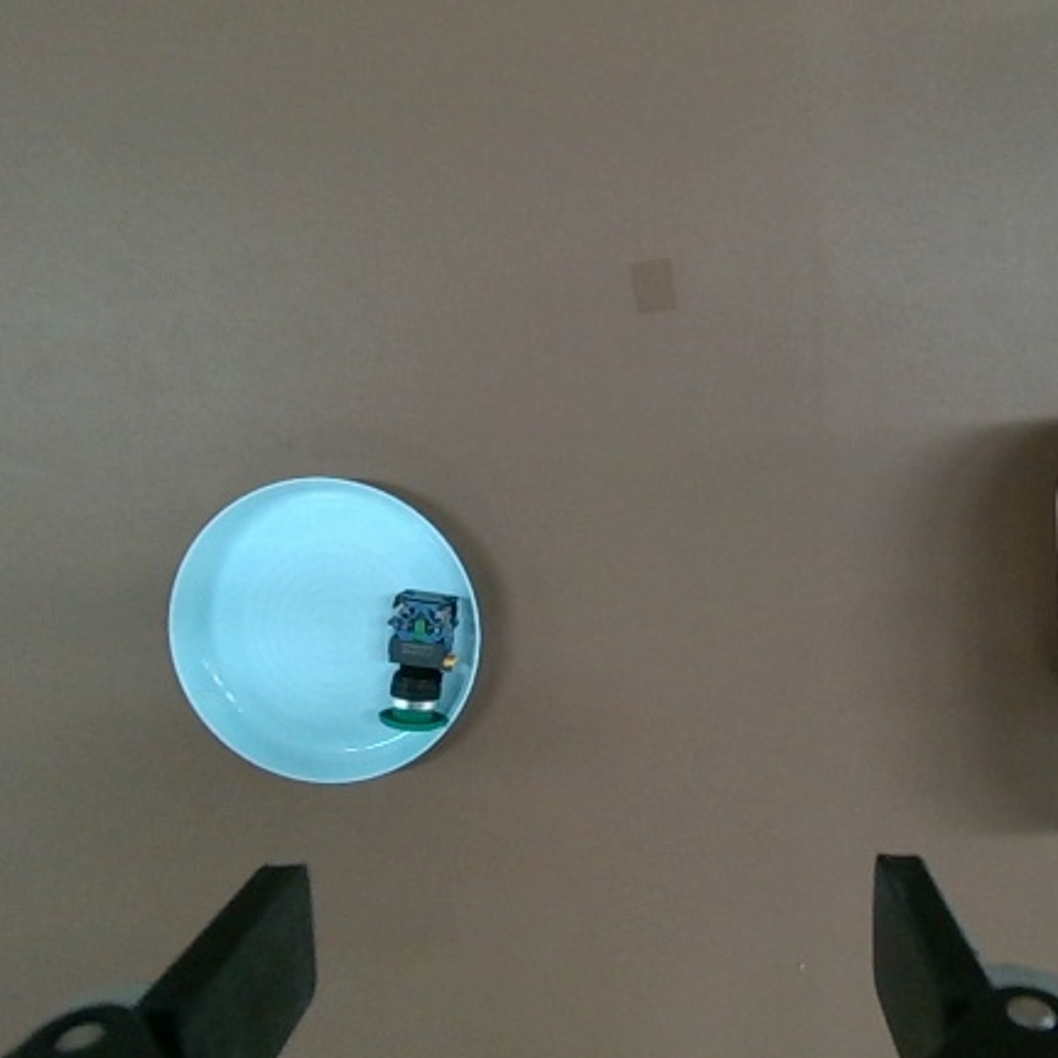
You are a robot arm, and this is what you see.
Would a 340 mm slot accommodate the light blue plate widthwise?
Answer:
yes
From this vantage point, how far off is the light blue plate in mm? A rough figure will do.
Answer:
~574 mm
